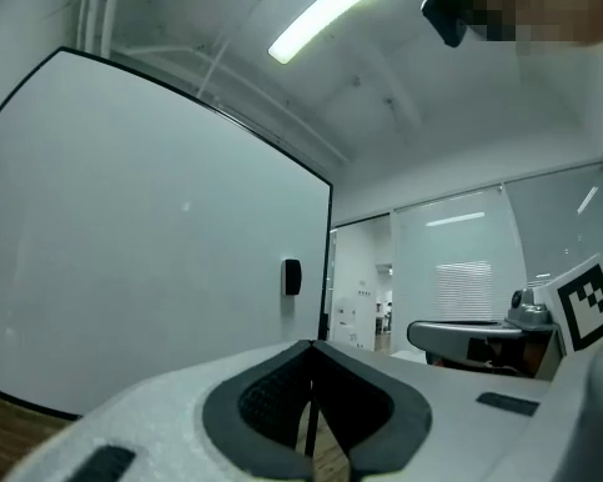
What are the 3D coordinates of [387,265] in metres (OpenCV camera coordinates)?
(1.050, 0.293, 2.155)

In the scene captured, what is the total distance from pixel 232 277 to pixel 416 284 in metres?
1.930

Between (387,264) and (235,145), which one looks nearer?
(235,145)

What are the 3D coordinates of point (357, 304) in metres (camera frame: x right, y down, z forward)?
(0.718, 0.808, 2.272)

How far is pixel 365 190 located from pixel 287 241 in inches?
89.02

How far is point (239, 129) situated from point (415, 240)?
201.4 centimetres

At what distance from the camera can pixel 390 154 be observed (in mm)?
2378

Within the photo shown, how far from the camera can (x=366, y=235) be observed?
242.2 cm

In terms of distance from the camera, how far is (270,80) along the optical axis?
188.6 centimetres

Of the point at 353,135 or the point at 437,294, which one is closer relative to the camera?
the point at 437,294

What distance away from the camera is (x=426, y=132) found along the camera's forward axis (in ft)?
6.673

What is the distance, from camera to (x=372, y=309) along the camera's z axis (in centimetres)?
212.2

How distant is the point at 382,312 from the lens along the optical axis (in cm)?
211.9

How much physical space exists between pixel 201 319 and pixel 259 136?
586mm

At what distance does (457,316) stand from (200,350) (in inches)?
80.00

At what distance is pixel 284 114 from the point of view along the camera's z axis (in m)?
2.256

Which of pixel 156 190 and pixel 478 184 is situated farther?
pixel 478 184

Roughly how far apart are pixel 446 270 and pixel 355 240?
47.80 inches

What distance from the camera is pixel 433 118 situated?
197.3 cm

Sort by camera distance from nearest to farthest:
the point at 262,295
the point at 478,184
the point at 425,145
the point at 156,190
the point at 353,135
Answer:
the point at 156,190
the point at 262,295
the point at 478,184
the point at 425,145
the point at 353,135

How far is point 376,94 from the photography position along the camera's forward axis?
1.882m

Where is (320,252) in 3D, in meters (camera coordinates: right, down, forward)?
(0.071, 0.045, 0.709)

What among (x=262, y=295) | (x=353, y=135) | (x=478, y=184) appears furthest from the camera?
(x=353, y=135)
